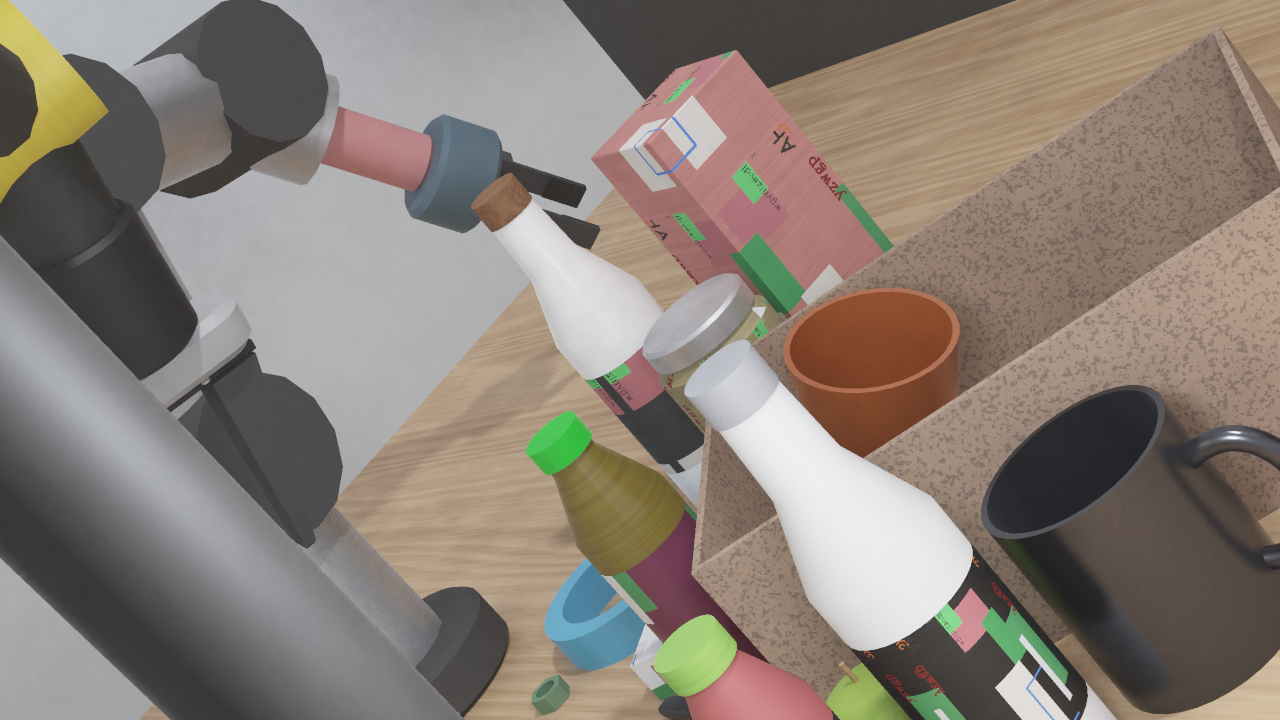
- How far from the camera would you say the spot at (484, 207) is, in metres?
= 1.31
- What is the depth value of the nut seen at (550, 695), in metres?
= 1.32
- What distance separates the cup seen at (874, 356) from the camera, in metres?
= 1.10
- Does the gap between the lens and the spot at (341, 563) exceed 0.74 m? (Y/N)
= Y
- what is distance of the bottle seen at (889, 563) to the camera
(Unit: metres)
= 0.86
